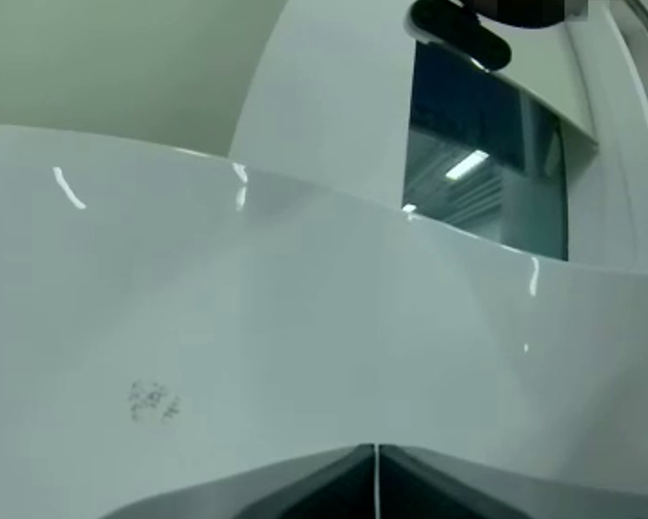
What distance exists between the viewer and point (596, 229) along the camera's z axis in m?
0.68

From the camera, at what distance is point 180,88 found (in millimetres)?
473

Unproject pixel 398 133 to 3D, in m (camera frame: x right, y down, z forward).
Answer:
(0.091, -0.168, 0.342)

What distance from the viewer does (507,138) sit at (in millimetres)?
934

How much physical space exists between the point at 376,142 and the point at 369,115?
0.136 feet

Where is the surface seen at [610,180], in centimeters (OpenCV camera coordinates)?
(96.1, -33.6, 63.2)

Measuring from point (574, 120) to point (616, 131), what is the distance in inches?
8.86

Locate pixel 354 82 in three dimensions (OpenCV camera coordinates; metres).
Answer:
(0.032, -0.239, 0.347)

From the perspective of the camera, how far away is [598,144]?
0.66m

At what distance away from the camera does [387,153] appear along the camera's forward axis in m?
0.33

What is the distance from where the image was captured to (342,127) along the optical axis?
0.33 meters

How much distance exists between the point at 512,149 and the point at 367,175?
1.02m

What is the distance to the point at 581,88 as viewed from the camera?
68.3cm

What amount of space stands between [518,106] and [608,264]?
70.5cm

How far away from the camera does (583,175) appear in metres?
0.75

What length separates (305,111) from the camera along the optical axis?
0.33m
